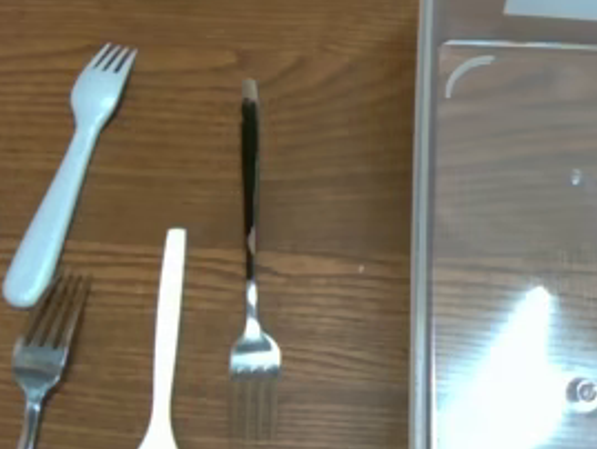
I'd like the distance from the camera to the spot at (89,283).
around 38.9 cm

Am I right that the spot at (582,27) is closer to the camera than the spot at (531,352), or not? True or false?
false

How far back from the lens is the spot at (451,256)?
around 37.4 cm

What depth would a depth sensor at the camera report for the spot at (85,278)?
around 39.1 cm

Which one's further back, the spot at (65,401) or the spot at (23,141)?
the spot at (23,141)

